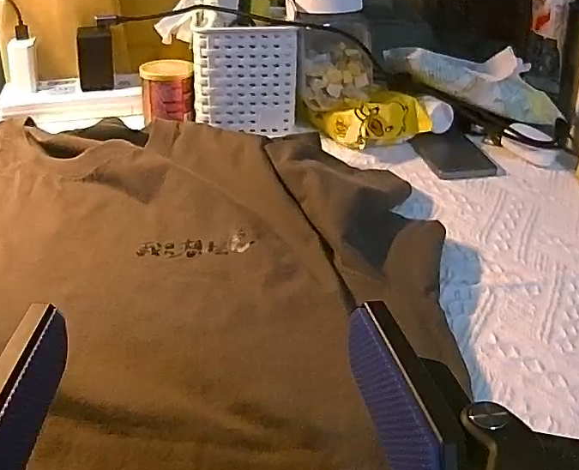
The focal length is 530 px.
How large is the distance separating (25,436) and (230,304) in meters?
0.234

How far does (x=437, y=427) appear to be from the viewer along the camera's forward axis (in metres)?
0.078

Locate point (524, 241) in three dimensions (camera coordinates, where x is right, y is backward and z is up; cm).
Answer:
(18.6, -39.1, -0.9)

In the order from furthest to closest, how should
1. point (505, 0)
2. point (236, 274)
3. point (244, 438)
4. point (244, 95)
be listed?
point (505, 0) → point (244, 95) → point (236, 274) → point (244, 438)

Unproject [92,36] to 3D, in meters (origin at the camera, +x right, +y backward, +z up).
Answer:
(-0.203, -0.497, 0.206)

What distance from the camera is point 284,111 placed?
1.621ft

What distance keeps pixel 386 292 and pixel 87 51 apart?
0.397 m

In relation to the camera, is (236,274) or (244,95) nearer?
(236,274)

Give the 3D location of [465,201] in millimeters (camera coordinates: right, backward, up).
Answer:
(151, -435, 25)

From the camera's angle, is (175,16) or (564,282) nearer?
(564,282)

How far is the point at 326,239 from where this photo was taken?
0.363 meters

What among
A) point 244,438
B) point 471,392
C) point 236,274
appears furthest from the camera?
point 236,274

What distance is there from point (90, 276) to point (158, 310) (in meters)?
0.056

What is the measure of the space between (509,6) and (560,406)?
2.339 ft

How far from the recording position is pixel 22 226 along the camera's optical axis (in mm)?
360

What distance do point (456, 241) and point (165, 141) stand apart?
0.900 ft

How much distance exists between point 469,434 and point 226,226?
30.8cm

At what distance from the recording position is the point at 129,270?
33.8cm

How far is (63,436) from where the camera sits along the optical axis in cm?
22.9

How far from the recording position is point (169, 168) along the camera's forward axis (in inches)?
16.35

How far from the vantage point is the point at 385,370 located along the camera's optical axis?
98 millimetres

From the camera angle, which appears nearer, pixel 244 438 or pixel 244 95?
pixel 244 438

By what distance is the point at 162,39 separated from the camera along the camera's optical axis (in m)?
0.514
